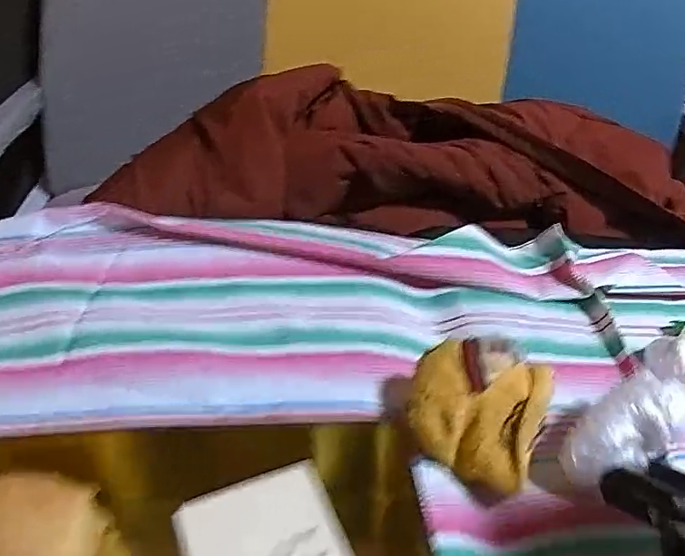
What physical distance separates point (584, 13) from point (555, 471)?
0.847 metres

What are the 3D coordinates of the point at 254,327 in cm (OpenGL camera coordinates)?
(-5.1, -2.7, -31.9)

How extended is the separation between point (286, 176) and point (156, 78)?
0.482 meters

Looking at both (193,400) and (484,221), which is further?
(484,221)

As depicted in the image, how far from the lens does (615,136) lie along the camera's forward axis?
537 mm

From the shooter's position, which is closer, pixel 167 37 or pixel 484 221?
pixel 484 221

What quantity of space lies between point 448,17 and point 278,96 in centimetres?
43.9

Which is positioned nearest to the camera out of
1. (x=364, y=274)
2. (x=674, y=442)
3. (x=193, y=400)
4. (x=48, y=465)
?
(x=48, y=465)

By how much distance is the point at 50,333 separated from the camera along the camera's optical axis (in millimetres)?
313

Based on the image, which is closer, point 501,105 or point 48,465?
point 48,465

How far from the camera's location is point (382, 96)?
56.0 cm

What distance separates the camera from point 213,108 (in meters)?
0.526

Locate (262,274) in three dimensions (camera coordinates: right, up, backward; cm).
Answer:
(-5.1, 0.3, -35.9)

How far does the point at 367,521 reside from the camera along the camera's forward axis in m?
0.212

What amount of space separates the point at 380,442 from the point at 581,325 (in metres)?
0.197

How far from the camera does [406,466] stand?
0.190 m

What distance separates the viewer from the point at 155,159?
1.623 ft

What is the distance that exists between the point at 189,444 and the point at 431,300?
0.196 metres

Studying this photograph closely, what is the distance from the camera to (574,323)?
33.6cm

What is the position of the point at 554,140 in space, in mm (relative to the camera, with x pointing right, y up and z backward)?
(204, 147, -522)

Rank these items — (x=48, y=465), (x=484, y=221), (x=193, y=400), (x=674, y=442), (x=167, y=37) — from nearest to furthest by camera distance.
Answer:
(x=48, y=465), (x=674, y=442), (x=193, y=400), (x=484, y=221), (x=167, y=37)

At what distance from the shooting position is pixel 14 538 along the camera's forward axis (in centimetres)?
16.6

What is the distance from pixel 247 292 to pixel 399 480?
0.181 meters
